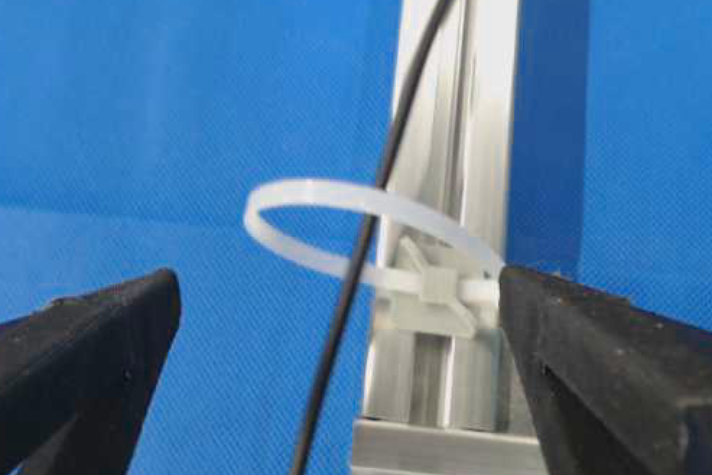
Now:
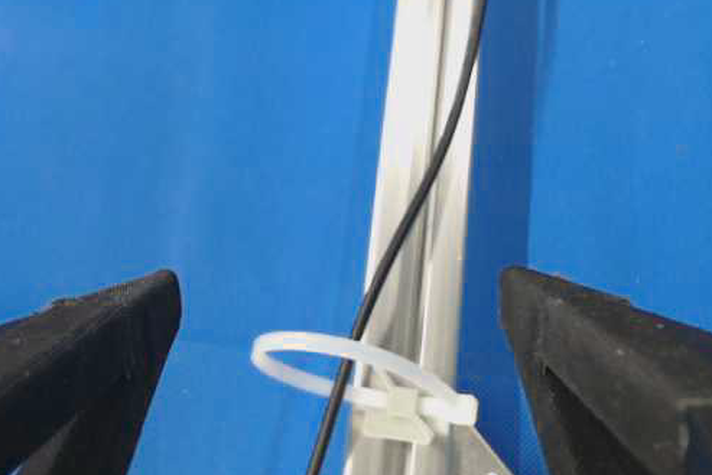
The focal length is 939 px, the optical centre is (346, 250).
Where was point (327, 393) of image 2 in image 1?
[340, 274]
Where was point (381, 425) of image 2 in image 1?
[412, 314]
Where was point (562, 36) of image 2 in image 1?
out of view
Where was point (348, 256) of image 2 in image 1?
[366, 118]
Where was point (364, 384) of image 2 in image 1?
[390, 263]
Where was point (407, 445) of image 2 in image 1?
[445, 339]
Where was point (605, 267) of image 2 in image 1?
[685, 128]
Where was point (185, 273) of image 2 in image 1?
[167, 141]
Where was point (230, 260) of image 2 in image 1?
[221, 125]
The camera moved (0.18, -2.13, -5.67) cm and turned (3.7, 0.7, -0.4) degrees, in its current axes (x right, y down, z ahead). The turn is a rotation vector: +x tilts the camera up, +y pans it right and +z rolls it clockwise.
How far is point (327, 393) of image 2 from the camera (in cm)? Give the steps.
Match in image 1: (340, 274)
Lens distortion: small
Without the rotation = (340, 274) rotated by (-3.7, -0.7, 0.4) degrees = (328, 335)
Parallax in y = 335 - 393 = -58 px
Pixels from centre = 335 - 250 = 85 px
Depth = (focal length * move down - pixels from centre * move ahead) / parallax = (939 * (-2.13) - 85 * (-5.67)) / (-58) = (-2000.07 - (-481.95)) / (-58) = -1518.12 / (-58) = 26.2 cm
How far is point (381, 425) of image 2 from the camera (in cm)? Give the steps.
Match in image 1: (412, 314)
Lens distortion: small
Without the rotation = (412, 314) rotated by (-3.7, -0.7, 0.4) degrees = (400, 376)
Parallax in y = 376 - 425 = -49 px
Pixels from centre = 376 - 250 = 126 px
Depth = (focal length * move down - pixels from centre * move ahead) / parallax = (939 * (-2.13) - 126 * (-5.67)) / (-49) = (-2000.07 - (-714.42)) / (-49) = -1285.65 / (-49) = 26.2 cm
